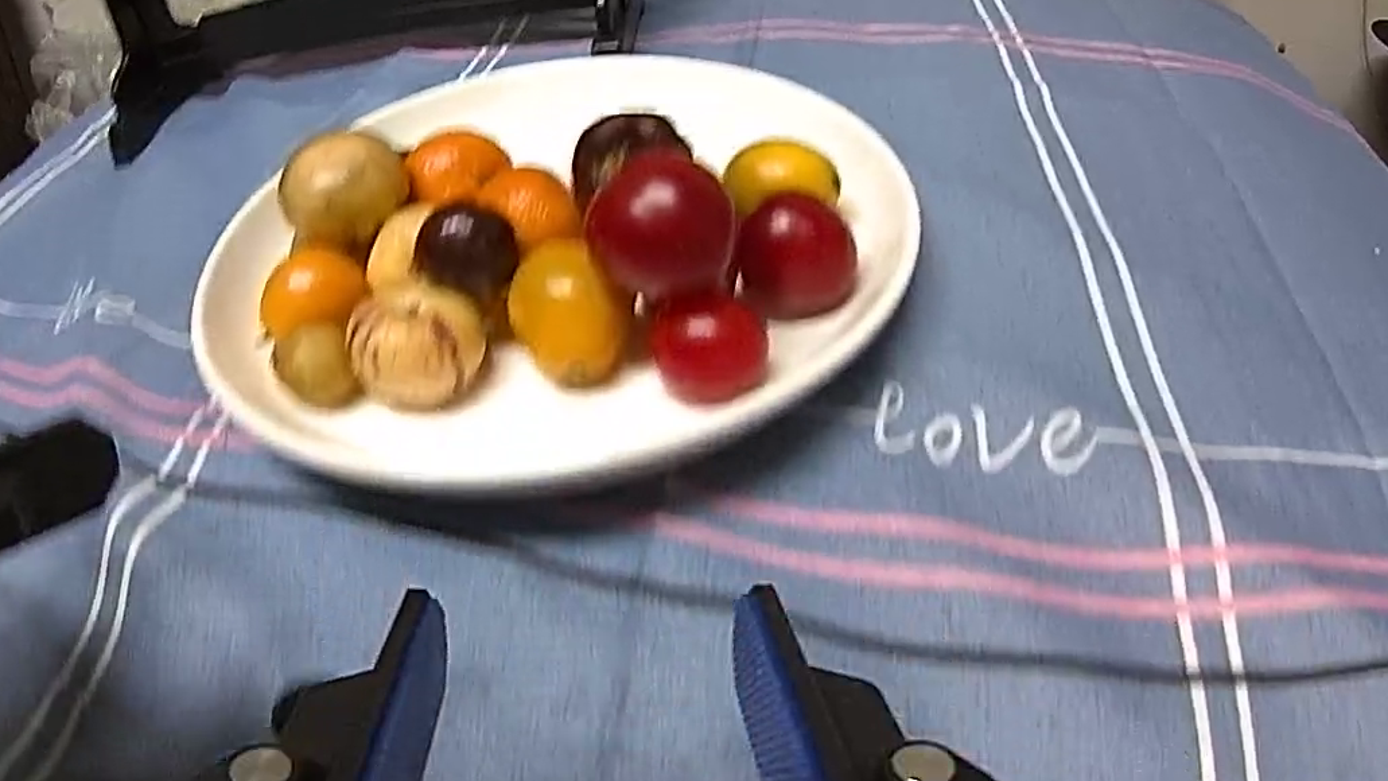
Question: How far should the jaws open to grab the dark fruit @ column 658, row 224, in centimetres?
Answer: about 4.0 cm

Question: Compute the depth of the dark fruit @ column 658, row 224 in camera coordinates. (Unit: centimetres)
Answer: about 21.0 cm

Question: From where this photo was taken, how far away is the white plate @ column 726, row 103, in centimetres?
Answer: about 33.7 cm

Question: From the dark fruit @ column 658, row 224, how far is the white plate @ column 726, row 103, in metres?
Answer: about 0.157 m

